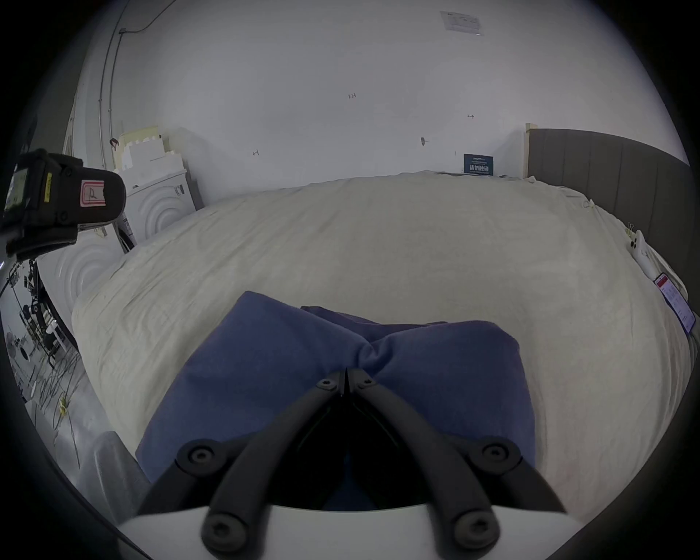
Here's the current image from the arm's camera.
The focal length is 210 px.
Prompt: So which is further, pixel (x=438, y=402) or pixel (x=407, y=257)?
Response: pixel (x=407, y=257)

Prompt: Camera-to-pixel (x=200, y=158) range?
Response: 109.6 centimeters

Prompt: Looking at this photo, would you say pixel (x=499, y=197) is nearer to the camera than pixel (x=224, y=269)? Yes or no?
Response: no

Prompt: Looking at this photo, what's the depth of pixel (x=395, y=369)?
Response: 10.4 centimeters

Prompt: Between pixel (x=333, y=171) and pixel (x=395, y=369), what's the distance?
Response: 116.5 centimeters

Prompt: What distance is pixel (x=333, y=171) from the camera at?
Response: 105.6 centimeters

